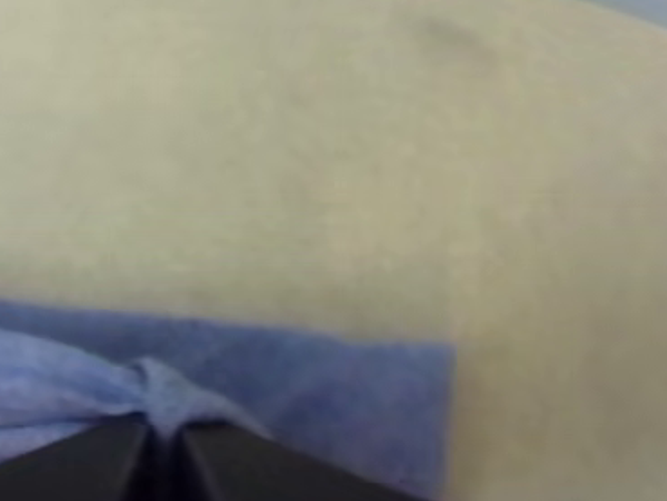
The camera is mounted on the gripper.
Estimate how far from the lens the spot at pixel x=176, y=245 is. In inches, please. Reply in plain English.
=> The spot at pixel x=176, y=245 has a depth from the camera of 6.9 inches.
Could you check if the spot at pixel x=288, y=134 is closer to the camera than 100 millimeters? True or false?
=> false
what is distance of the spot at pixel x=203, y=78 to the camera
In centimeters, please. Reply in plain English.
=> The range from the camera to the spot at pixel x=203, y=78 is 19.5 centimeters.
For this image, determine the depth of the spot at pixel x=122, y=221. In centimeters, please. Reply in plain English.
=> The camera is separated from the spot at pixel x=122, y=221 by 17.5 centimeters.
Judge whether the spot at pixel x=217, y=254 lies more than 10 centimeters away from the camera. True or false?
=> true
